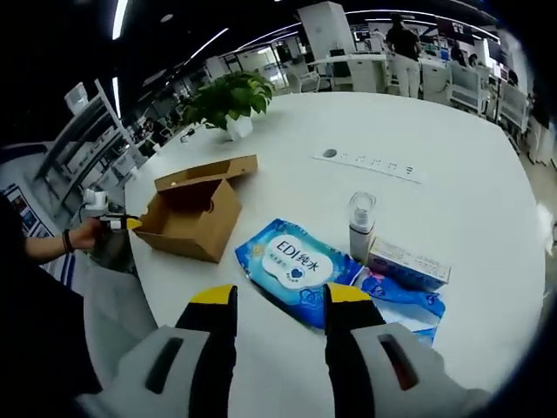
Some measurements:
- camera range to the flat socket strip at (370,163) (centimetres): 39.2
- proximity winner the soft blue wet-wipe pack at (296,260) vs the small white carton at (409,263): small white carton
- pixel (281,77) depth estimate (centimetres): 438.9
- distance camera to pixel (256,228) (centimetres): 37.6
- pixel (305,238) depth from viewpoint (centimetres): 27.8
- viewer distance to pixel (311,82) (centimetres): 239.9
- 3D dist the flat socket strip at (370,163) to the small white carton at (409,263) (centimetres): 28.5
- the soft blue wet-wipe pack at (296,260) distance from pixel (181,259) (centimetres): 29.6
